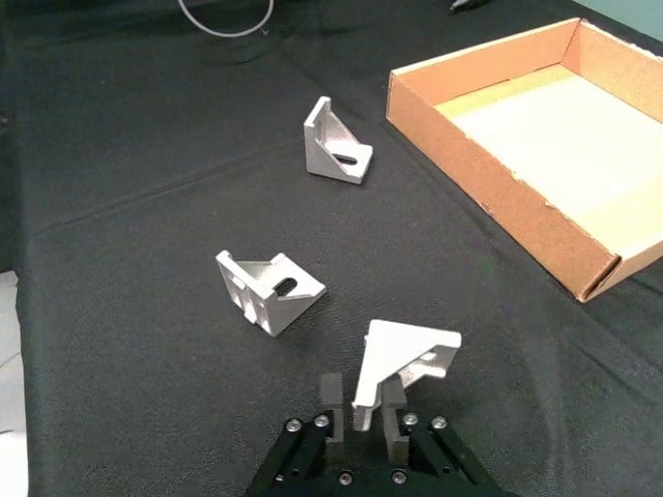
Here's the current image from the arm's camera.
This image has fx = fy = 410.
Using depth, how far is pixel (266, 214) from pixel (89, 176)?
13.3 centimeters
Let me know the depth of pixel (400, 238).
25.3 centimeters
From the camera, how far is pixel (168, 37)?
40.7 centimeters
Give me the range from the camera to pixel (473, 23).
44.5 centimeters
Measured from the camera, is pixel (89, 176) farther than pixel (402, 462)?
yes
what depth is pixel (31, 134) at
31.2 centimeters
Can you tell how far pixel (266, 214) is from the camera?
26.3 centimeters
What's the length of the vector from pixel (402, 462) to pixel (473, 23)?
46.7 centimeters
